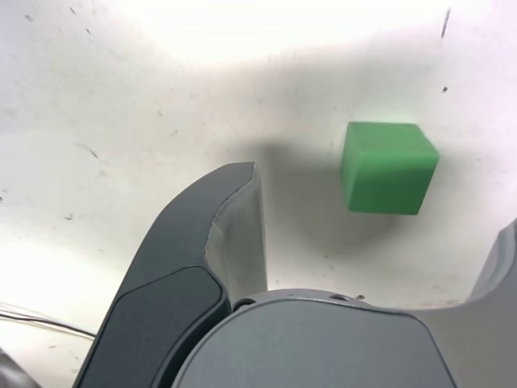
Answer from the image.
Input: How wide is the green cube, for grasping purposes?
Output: 5.1 centimetres
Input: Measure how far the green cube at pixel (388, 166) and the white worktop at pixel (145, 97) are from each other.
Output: 14.8 centimetres
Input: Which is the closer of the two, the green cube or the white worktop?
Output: the green cube
